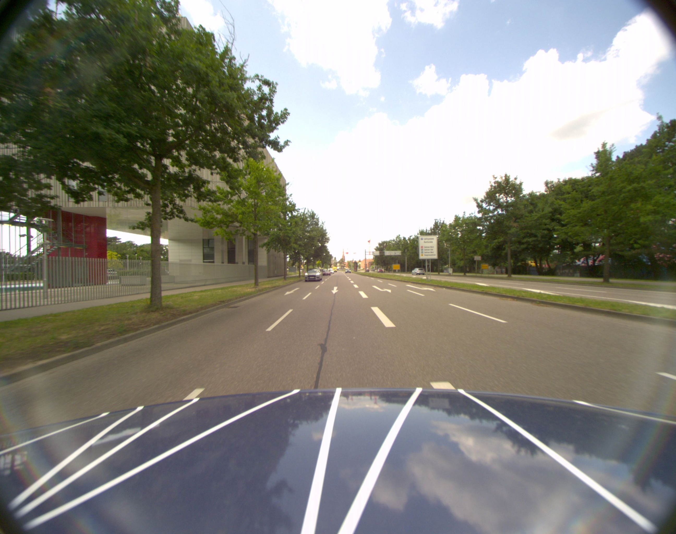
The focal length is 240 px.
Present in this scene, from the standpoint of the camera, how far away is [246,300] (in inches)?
485

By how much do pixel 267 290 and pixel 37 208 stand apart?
424 inches

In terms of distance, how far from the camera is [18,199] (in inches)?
294

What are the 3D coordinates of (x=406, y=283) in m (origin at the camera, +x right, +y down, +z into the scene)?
(6.21, 1.27, 22.01)

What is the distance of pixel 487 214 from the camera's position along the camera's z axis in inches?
1057

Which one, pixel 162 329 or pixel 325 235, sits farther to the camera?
pixel 325 235

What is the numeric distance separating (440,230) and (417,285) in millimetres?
31123

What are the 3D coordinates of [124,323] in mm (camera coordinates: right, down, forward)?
(-6439, 1624, 7128)

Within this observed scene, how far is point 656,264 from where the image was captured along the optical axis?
23707 millimetres

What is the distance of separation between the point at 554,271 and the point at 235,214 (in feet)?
148

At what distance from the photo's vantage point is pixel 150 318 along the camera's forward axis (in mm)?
7521

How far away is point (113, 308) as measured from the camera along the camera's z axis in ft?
33.3

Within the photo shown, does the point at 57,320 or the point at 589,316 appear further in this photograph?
the point at 57,320

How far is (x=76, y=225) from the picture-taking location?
79.0 feet

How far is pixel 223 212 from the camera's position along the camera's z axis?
14228 mm

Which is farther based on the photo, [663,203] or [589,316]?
[663,203]

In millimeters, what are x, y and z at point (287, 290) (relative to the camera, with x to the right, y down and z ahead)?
(-3853, 1581, 17660)

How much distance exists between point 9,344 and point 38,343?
541 mm

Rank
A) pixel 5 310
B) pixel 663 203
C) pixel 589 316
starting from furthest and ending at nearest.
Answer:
1. pixel 663 203
2. pixel 5 310
3. pixel 589 316

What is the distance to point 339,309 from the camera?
930 centimetres

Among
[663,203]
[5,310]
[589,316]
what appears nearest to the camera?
[589,316]

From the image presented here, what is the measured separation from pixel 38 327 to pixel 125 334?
3.60 m

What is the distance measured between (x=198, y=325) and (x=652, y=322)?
11.9 metres
